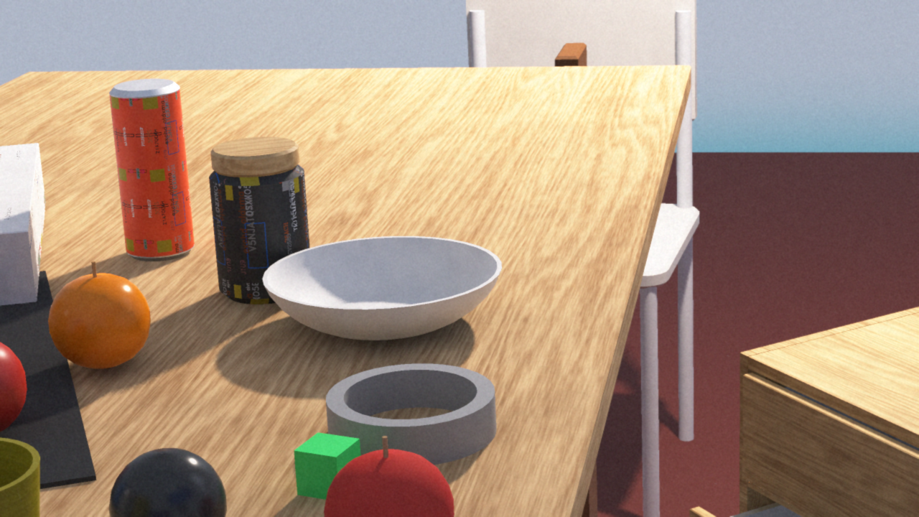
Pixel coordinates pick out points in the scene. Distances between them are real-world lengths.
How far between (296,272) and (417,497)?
42.7cm

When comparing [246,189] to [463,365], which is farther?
[246,189]

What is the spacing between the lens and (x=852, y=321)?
390.1 centimetres

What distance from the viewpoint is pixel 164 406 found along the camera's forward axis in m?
1.049

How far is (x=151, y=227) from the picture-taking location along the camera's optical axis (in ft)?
4.350

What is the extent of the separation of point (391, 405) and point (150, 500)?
234 mm

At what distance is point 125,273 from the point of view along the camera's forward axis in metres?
1.311

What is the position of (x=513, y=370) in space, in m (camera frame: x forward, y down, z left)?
(1.081, 0.070, -0.034)

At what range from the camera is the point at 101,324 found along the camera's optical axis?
1.076 m

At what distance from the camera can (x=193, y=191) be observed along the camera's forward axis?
1538mm

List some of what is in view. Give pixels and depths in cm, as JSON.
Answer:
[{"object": "jar", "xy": [255, 212], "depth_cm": 120.0}]

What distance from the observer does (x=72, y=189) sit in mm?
1565

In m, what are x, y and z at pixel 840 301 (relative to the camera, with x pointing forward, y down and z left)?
(4.031, 0.101, -0.885)

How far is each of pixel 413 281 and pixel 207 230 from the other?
0.259 m

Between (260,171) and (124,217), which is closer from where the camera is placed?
(260,171)

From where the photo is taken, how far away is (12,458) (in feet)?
2.535

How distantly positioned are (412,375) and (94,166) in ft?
2.352

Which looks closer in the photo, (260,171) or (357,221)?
(260,171)
